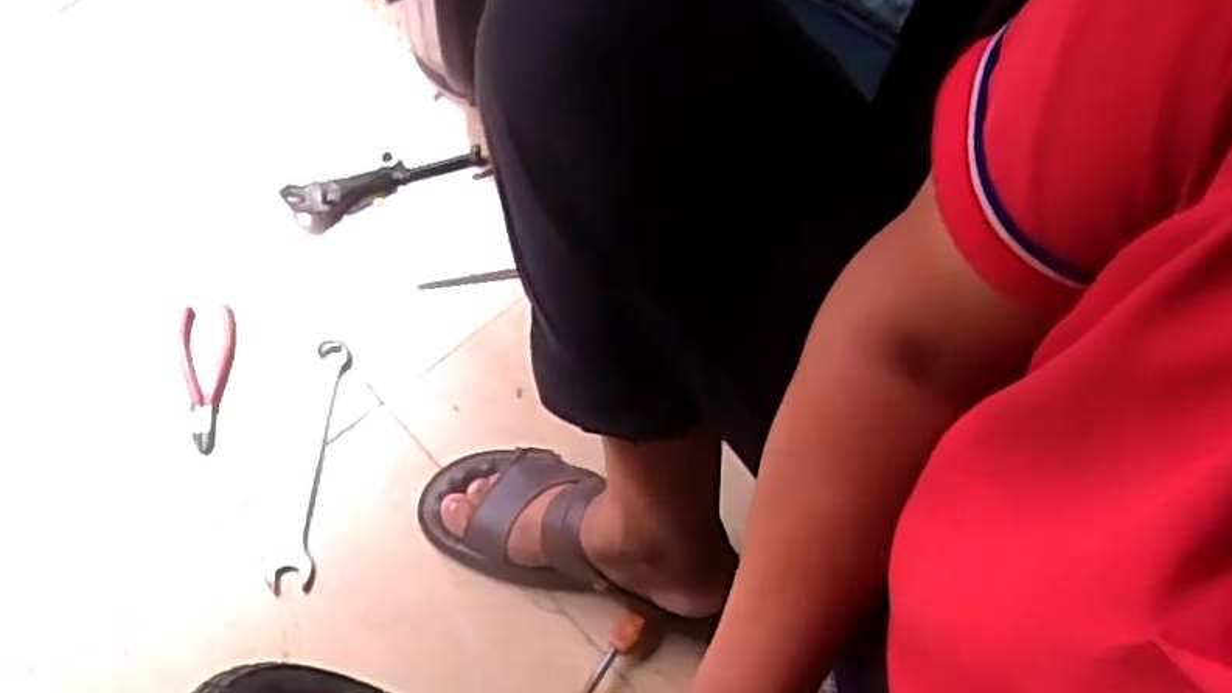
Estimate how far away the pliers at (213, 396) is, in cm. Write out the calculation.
Edges: (195, 309), (195, 449)
Actual size across the line of sight ≈ 12.9 cm
Apparent size = 449 − 309 = 140 px
Focal length ≈ 950 px
Distance = focal length × actual size ÷ apparent size = 950 × 12.9 ÷ 140 = 87.5 cm
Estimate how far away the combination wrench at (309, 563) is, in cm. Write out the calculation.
Edges: (334, 340), (283, 592)
Actual size across the line of sight ≈ 23.4 cm
Apparent size = √((334 − 283)² + (592 − 340)²) = 257 px
Distance = focal length × actual size ÷ apparent size = 950 × 23.4 ÷ 257 = 86.5 cm
